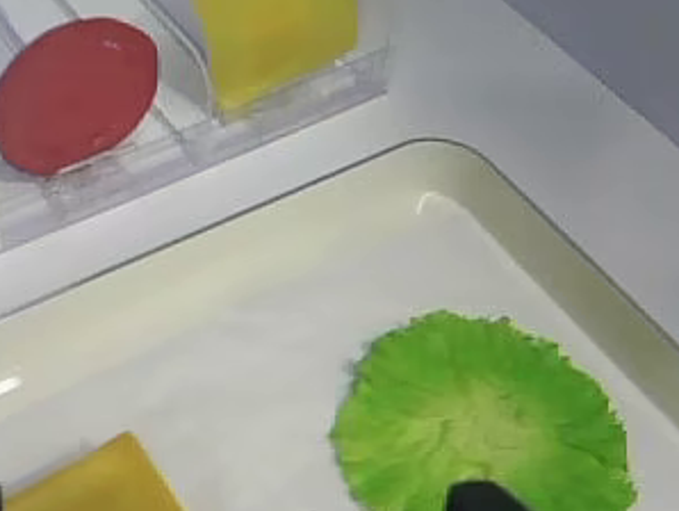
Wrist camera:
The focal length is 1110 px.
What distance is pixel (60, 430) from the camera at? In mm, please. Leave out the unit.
426
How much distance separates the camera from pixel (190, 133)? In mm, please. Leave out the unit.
545
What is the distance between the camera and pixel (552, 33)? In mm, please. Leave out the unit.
627
